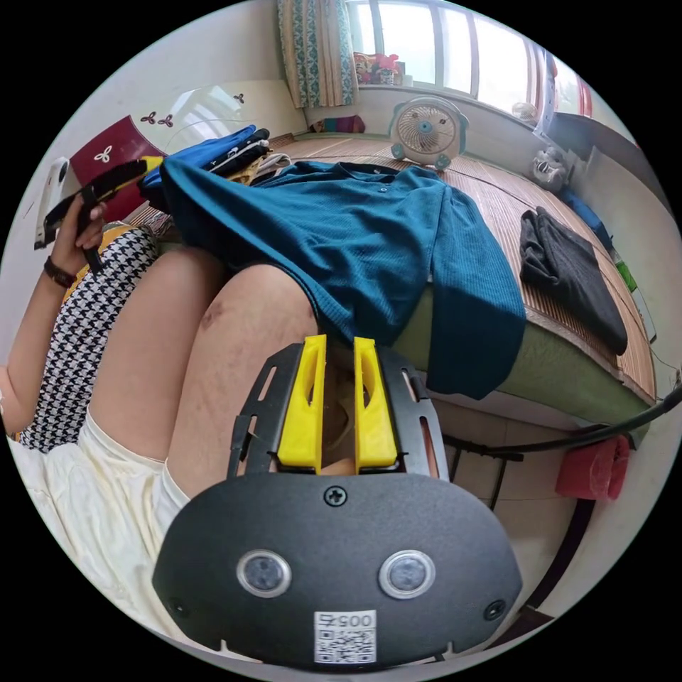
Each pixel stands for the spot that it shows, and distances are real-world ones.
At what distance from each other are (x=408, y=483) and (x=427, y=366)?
282 mm

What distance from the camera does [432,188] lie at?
0.960 feet

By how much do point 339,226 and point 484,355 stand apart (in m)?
0.298

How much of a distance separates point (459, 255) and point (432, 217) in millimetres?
79

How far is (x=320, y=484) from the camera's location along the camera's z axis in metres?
0.047

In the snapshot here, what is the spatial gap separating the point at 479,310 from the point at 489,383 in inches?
4.73

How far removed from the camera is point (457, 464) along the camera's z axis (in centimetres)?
49.2

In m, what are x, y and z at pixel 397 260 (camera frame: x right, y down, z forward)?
(0.074, -0.115, 0.255)

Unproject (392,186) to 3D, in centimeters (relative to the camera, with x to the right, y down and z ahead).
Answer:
(11.2, -35.7, 36.4)

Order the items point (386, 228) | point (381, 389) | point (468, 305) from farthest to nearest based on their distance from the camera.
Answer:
point (386, 228) → point (468, 305) → point (381, 389)

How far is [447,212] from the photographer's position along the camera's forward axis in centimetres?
27.6

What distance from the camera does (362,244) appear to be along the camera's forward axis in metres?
0.272

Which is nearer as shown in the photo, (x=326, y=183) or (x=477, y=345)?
(x=477, y=345)

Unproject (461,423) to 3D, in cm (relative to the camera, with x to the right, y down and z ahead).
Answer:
(37.9, 25.4, 54.6)

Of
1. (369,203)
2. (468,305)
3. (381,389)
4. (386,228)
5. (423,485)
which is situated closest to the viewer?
(423,485)

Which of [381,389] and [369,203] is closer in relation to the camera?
[381,389]

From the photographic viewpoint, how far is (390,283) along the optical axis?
0.253m

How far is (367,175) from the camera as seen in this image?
405 mm

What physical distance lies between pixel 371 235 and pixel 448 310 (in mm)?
163

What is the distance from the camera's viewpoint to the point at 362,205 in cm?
32.8

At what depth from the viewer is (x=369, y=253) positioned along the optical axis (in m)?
0.267

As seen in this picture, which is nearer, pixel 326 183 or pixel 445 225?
pixel 445 225

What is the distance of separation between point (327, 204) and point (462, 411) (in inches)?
26.99
